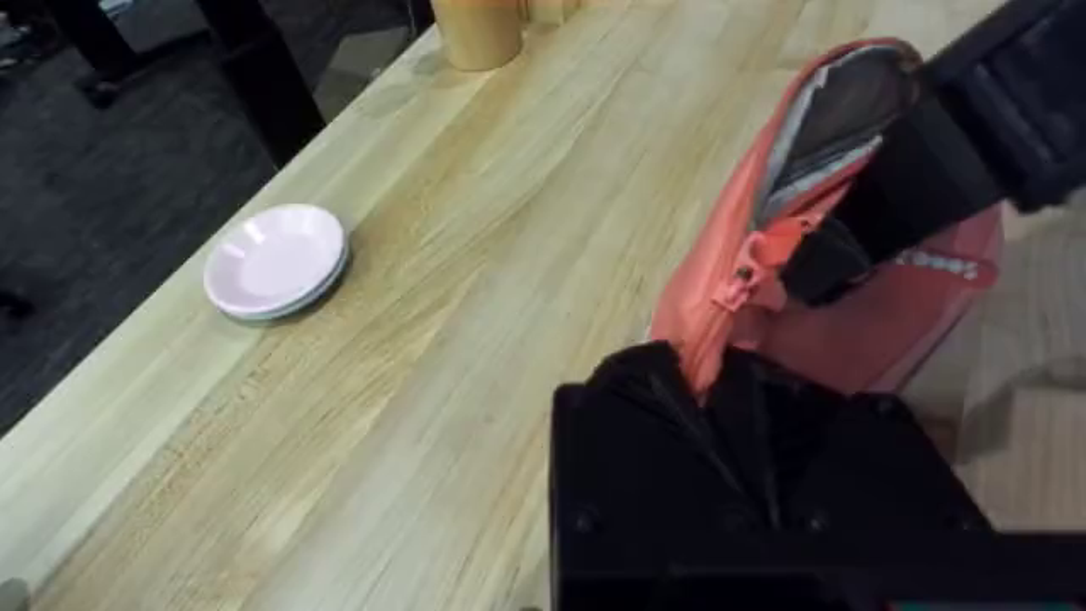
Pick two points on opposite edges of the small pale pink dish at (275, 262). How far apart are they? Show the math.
True size ≈ 7.9 cm
Edge pixels: (208, 296), (343, 229)
Apparent size = √((343 - 208)² + (296 - 229)²) = 151 px
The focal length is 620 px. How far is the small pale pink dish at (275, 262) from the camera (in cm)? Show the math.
Depth = focal length · true size / apparent size = 620 · 7.9 / 151 = 32.4 cm
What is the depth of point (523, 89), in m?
0.431
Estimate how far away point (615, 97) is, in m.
0.410
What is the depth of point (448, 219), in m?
0.364
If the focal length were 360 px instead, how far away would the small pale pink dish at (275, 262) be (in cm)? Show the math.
Depth = focal length · true size / apparent size = 360 · 7.9 / 151 = 18.8 cm
